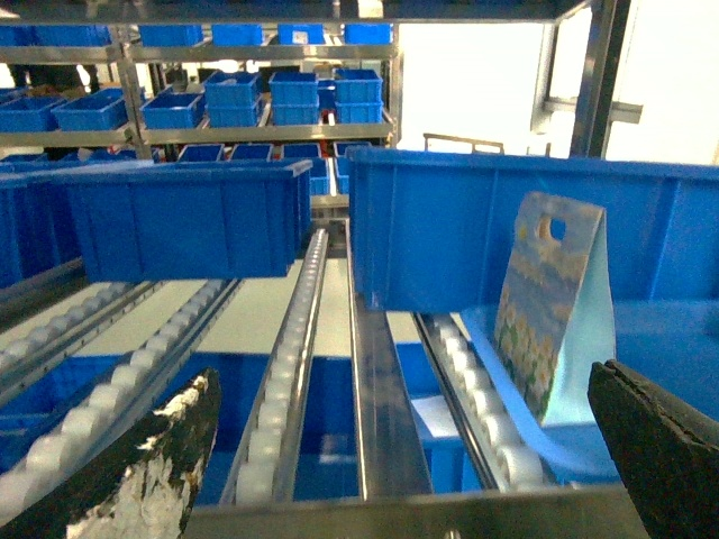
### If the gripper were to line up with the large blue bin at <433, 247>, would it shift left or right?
Right.

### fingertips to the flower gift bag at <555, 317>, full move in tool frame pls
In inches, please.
Right: 4.6 in / down: 4.2 in / forward: 6.8 in.

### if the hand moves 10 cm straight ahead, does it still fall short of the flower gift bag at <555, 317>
Yes.

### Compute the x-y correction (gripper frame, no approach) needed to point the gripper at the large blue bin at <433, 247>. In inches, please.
Right: 2.3 in / down: 5.5 in.

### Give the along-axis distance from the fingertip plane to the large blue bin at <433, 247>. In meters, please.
0.343 m.

